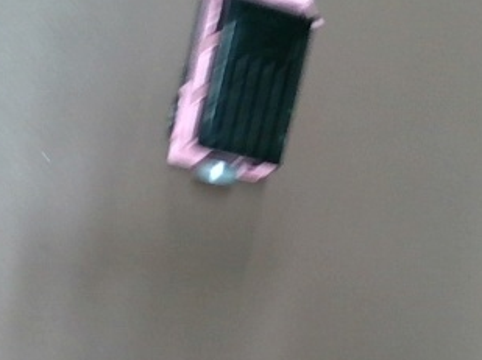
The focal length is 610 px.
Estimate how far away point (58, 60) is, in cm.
27.8
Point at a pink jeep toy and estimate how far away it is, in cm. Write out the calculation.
Pixel: (231, 112)
Endpoints: (194, 35), (303, 61)
Apparent size = √((303 − 194)² + (61 − 35)²) = 112 px
True size ≈ 5.0 cm
Distance from the camera = focal length × true size / apparent size = 610 × 5.0 / 112 = 27.2 cm
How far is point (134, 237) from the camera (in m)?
0.298
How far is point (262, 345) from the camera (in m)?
0.320
